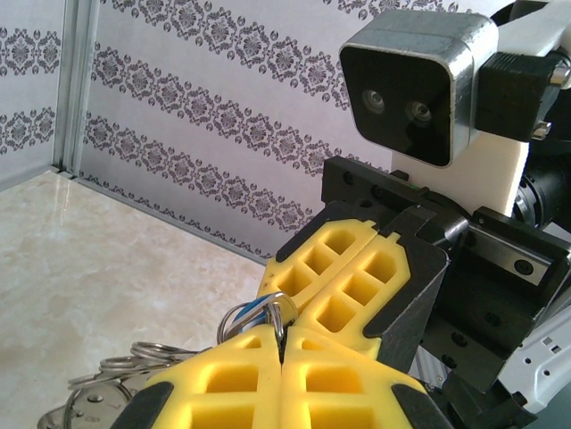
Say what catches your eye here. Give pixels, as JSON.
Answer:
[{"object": "thin silvery keyring", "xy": [284, 315]}]

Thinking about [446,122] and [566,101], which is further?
[566,101]

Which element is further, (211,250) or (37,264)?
(211,250)

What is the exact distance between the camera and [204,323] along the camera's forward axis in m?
0.499

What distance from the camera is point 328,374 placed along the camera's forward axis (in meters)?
0.072

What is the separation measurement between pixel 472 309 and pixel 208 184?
0.624m

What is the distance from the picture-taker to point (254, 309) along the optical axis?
107mm

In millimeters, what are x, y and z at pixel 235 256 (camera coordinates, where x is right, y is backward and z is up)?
(-81, -655, -73)

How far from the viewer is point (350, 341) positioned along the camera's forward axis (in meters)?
0.106

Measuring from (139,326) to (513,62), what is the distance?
18.62 inches

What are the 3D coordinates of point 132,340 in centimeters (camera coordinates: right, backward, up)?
(-18.3, -43.3, -15.3)

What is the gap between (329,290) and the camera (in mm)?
118

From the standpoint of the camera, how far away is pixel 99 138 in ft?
2.332

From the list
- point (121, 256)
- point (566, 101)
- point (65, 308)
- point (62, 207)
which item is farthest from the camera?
point (62, 207)

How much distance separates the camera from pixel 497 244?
12.7 cm

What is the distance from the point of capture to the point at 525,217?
16.2 cm

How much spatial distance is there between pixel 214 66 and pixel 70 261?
0.393 meters

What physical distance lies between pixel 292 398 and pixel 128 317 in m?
0.459
